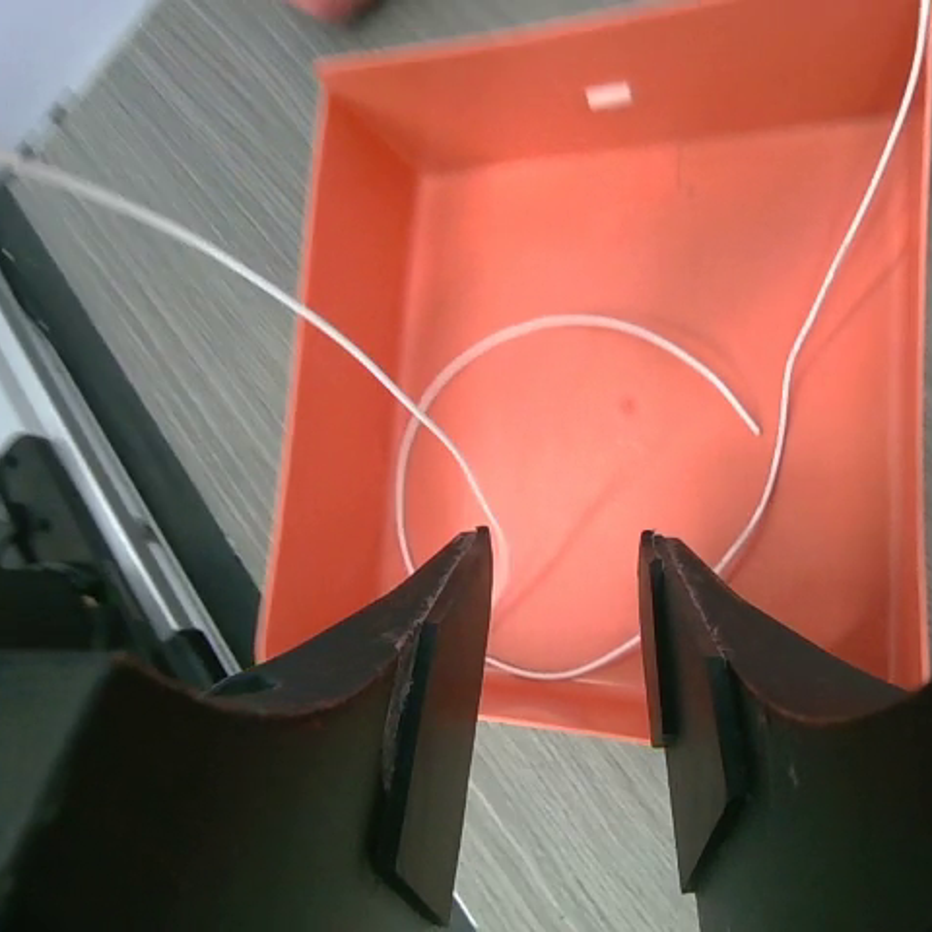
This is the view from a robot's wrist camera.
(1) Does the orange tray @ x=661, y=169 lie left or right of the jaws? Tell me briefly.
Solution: Easy: right.
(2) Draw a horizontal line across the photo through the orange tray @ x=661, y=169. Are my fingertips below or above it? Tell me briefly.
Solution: In the photo, the fingertips are below the orange tray @ x=661, y=169.
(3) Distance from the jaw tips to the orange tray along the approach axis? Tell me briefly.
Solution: 16.9 cm.
